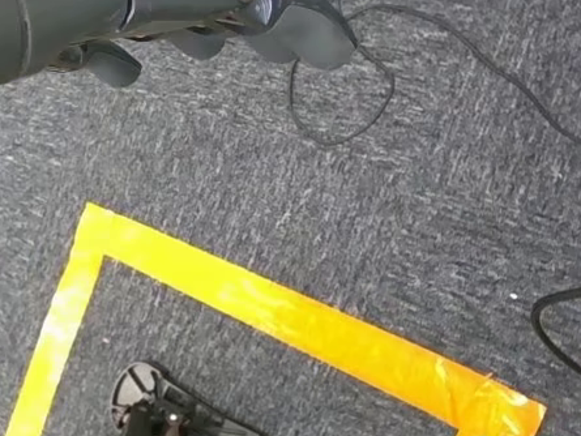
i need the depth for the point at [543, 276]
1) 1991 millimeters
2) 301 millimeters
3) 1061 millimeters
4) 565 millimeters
4)
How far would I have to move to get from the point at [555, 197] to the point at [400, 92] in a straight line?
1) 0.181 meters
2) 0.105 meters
1)
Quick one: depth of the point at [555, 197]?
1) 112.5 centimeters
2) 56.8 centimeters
2)
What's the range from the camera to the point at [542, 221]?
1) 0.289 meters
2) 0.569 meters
2)
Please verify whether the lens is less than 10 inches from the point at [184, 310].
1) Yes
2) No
2)
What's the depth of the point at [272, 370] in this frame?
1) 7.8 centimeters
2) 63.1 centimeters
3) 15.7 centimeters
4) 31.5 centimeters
2)
